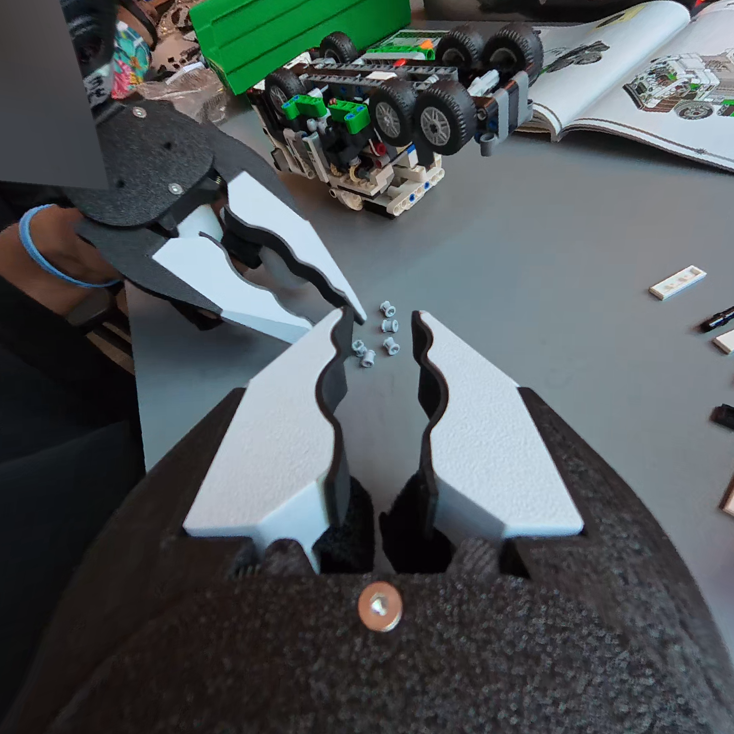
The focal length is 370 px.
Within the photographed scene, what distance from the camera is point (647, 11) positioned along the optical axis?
0.283 meters

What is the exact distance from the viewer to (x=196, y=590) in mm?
58

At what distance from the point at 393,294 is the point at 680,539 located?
7.03 inches

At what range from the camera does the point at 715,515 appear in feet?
0.410

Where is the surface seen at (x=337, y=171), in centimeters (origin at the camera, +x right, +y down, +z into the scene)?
(-2.1, -14.1, 25.9)

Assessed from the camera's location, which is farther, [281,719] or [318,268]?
[318,268]

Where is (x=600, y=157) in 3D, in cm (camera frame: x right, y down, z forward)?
(16.2, -14.6, 24.0)

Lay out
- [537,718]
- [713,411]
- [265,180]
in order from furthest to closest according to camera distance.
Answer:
[265,180], [713,411], [537,718]

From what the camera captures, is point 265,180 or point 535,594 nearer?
point 535,594

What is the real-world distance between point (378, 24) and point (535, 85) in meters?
0.360

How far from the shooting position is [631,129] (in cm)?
22.3

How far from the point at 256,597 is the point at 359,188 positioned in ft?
0.848

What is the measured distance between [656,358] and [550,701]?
0.166 m

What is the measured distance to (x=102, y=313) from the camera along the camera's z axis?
0.410 meters

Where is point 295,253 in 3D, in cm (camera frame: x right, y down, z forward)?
(-3.8, -6.2, 19.9)

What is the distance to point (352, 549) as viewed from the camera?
15.8 centimetres

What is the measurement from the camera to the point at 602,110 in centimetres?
24.1

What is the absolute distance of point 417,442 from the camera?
17.7cm

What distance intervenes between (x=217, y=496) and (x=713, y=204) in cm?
27.5

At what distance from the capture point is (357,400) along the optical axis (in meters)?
0.201

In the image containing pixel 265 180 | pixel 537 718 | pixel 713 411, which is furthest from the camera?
pixel 265 180

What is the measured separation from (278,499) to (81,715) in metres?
0.033
